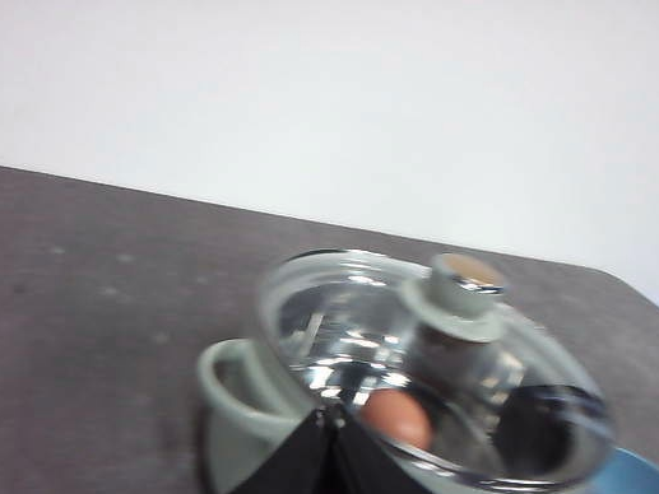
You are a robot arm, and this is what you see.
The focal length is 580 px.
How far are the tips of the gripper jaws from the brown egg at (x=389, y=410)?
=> 10.3 inches
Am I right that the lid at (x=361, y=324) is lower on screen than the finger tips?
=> no
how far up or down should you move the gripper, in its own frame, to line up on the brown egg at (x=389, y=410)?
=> down: 5.1 inches
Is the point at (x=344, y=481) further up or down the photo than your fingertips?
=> down
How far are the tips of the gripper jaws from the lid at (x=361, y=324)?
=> 13.1 inches
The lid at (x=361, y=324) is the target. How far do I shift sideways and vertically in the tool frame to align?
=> right: 1.0 inches / down: 4.1 inches
